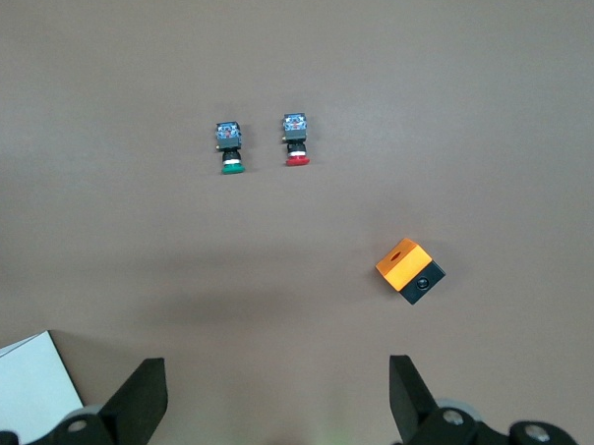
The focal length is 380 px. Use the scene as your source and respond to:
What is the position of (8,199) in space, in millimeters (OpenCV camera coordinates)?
(-494, -39, 653)

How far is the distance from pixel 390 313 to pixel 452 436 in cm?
58.9

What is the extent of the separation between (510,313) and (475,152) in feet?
0.949

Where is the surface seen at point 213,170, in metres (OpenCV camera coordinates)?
(-0.139, -0.087, 0.640)

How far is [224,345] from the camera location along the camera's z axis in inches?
26.62

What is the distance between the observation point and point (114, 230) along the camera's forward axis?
656 millimetres

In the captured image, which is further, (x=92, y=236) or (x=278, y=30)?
(x=92, y=236)

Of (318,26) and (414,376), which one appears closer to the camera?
(414,376)

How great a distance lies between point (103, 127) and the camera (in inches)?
25.02

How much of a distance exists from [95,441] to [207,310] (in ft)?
1.933

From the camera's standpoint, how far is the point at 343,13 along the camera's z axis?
23.76 inches

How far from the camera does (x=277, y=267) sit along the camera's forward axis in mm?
657

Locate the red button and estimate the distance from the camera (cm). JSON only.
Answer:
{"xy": [297, 145], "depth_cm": 61.0}

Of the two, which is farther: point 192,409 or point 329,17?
point 192,409

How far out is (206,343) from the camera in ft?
2.219

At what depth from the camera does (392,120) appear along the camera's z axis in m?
0.622

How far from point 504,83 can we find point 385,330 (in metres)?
0.459

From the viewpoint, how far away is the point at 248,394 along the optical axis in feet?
2.253
